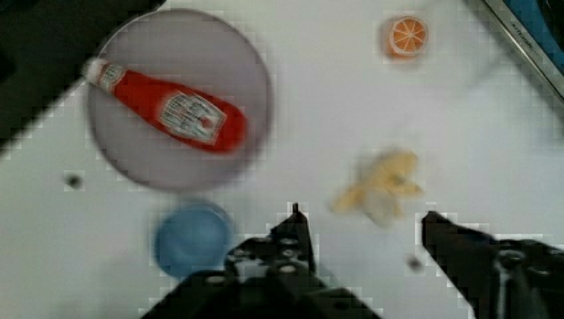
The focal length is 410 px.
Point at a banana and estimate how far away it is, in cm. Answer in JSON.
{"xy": [382, 185], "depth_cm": 58.7}
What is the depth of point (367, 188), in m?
0.587
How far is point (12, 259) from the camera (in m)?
0.571
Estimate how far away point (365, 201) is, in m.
0.586
